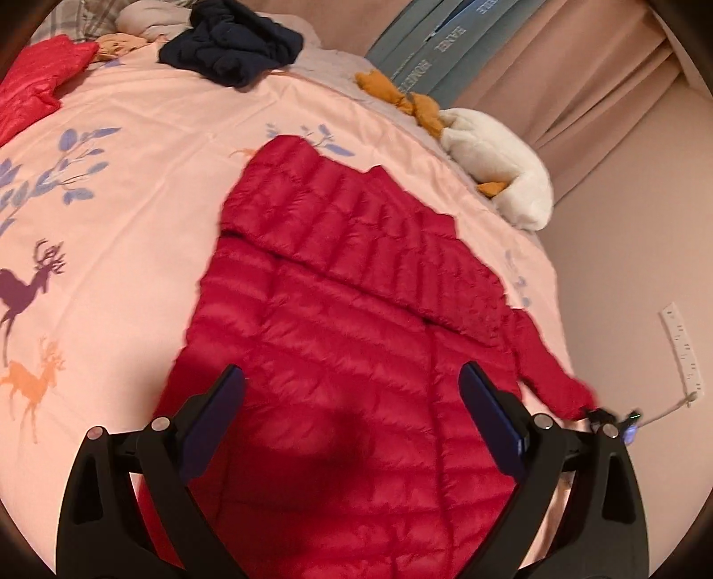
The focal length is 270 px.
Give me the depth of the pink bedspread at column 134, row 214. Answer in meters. 0.186 m.
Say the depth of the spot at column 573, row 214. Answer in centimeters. 116.3 cm.
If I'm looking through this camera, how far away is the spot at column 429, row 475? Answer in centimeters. 17.6 cm.
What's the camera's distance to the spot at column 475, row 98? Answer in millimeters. 1024 mm.
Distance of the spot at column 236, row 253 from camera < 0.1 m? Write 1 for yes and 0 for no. 0
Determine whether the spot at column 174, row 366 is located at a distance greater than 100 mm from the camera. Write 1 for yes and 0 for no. 1
